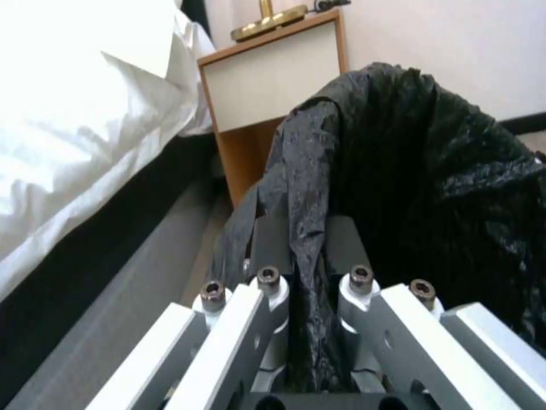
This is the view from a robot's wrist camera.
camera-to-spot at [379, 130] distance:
177 millimeters
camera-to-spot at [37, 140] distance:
400 millimeters
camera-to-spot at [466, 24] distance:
871 millimeters
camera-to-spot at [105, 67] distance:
523 millimeters
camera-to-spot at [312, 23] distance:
668 millimeters
